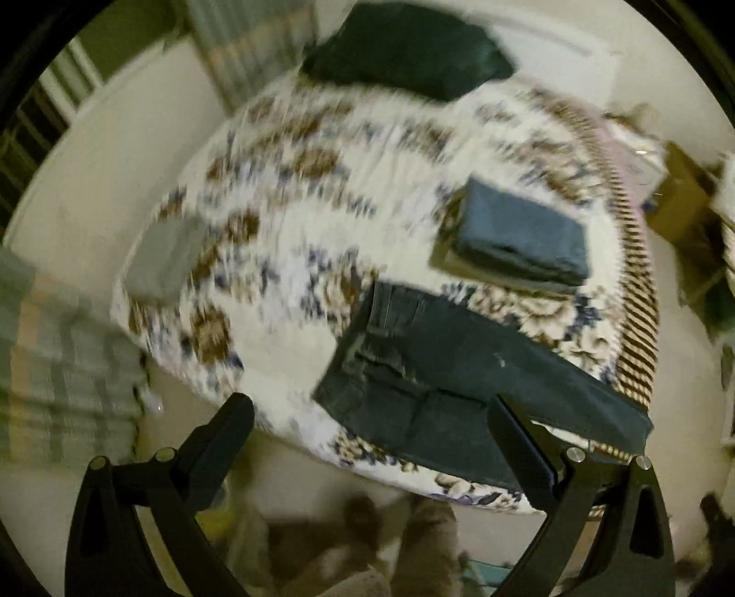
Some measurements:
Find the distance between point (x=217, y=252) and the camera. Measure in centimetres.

66.1 cm

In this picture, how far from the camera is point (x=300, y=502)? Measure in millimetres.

836 mm

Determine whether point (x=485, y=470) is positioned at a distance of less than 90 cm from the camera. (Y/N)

Y

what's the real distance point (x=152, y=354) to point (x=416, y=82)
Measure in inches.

49.3 in

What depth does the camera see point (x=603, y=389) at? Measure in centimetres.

44.9 cm

